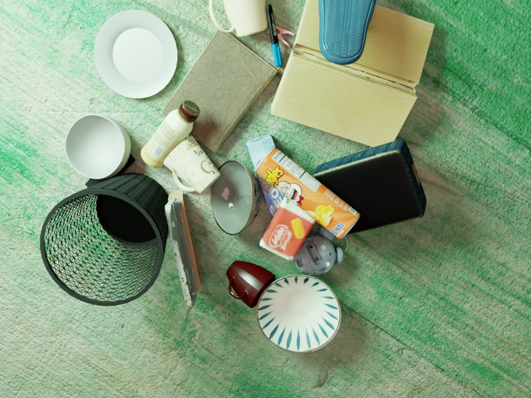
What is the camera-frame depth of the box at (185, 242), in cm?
107.4
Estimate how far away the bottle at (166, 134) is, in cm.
104.2
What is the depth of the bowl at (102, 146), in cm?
108.4
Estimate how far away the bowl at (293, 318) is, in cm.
112.0
